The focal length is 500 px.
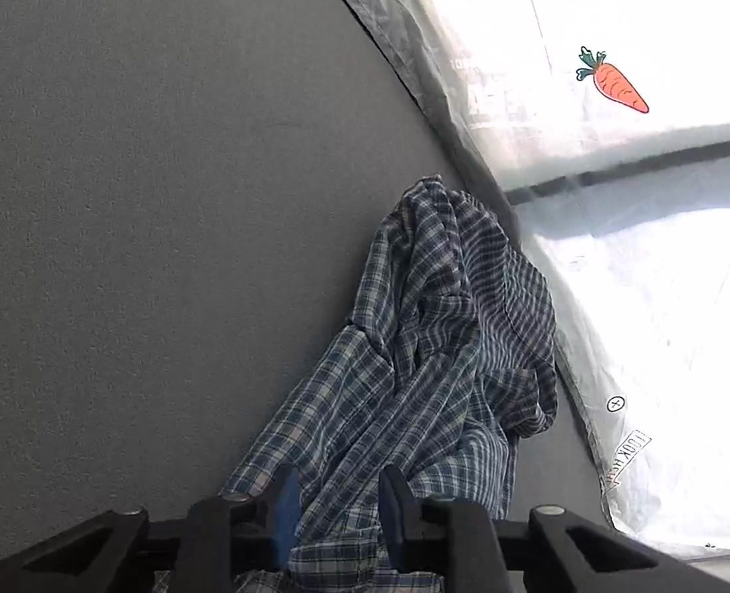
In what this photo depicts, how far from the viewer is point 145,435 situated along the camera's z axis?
0.16 metres

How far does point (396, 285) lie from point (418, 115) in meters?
0.18

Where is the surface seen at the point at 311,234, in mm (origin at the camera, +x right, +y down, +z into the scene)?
(-27, -32, 257)

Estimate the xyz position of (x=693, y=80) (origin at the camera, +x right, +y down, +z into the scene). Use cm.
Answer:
(25.0, -17.3, 29.2)

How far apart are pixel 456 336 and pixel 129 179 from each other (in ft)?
0.65

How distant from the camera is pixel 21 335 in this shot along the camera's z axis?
0.437 ft

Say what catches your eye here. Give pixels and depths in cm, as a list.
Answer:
- grey wall [74,208]: 15.7 cm
- printed white sheet [674,75]: 29.8 cm
- checked shirt [428,355]: 27.0 cm

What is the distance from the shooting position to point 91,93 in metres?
0.17

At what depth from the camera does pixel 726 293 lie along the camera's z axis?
39.7 cm

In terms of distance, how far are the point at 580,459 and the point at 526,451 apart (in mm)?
206

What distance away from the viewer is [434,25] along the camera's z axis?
1.182 ft

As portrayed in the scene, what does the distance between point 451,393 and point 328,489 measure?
0.298 feet

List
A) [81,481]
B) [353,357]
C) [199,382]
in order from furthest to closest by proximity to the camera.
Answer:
[353,357] → [199,382] → [81,481]

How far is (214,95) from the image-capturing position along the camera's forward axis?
0.22m

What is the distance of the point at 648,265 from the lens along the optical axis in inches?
16.62

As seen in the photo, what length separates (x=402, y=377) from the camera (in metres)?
0.26

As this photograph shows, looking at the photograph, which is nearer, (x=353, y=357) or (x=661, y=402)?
(x=353, y=357)

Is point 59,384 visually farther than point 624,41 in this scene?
No
